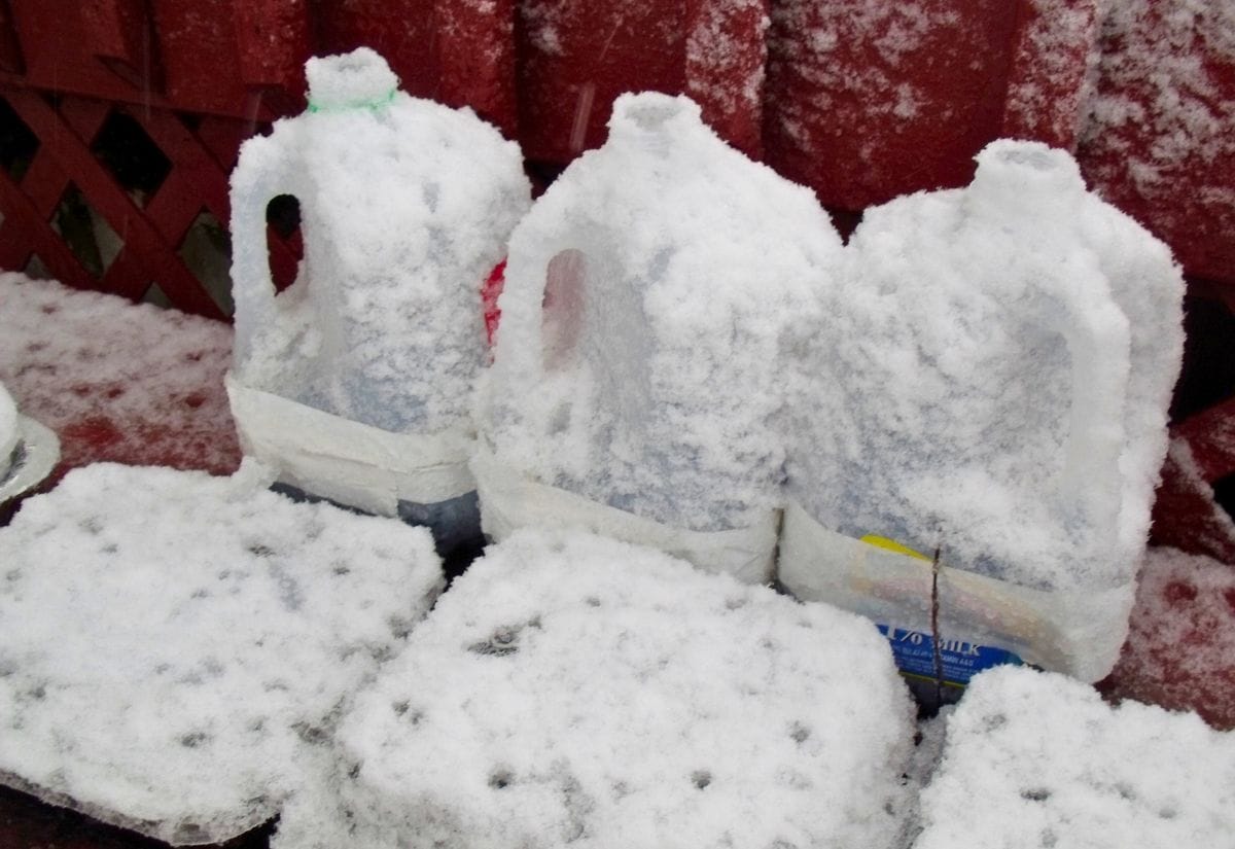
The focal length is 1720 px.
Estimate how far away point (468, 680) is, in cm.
78.1
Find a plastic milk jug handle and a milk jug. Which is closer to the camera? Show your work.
Plastic milk jug handle: at (254, 240), depth ≈ 90.4 cm
Milk jug: at (988, 423), depth ≈ 78.9 cm
Compare the depths: 78.9 < 90.4
Closer to the camera: milk jug
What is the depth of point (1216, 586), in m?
0.94
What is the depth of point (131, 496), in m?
0.91
